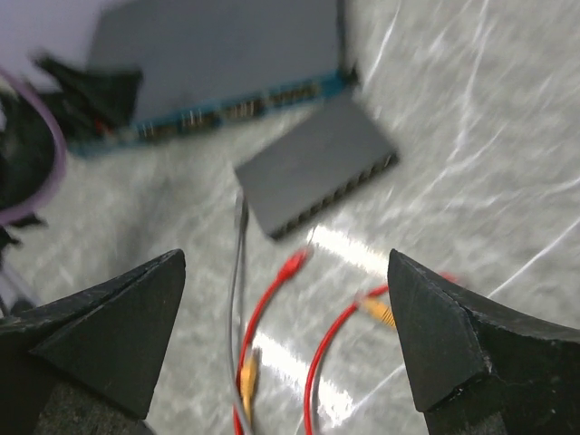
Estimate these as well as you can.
To make the grey plug at pixel <239, 210>'s bounding box enclose the orange plug at pixel <378, 313> as well, do you extend it on the left or right side? right
Which direction, right or left from the camera's perspective, does the grey plug at pixel <239, 210> travel if someone pushes it directly toward the orange plug at pixel <378, 313>? right
If the photo were read like a map with north at the top, which of the grey plug at pixel <239, 210> or the orange plug at pixel <378, 313> would be further south? the orange plug
